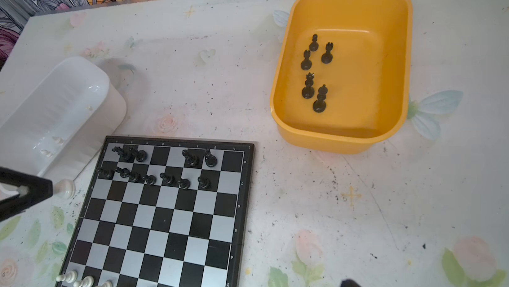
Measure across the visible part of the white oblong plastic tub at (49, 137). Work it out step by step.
True span ≈ 17.1 cm
Edges: (24, 100), (92, 157)
Apparent span = √((92 - 24)² + (157 - 100)²) = 89 px
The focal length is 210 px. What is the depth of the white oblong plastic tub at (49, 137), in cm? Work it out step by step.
Depth = focal length × true span / apparent span = 210 × 17.1 / 89 = 40.3 cm
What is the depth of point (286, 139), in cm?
31.3
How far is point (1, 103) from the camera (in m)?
0.516
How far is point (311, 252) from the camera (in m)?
0.279
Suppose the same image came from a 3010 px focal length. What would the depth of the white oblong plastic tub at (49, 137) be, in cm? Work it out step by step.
Depth = focal length × true span / apparent span = 3010 × 17.1 / 89 = 578.3 cm
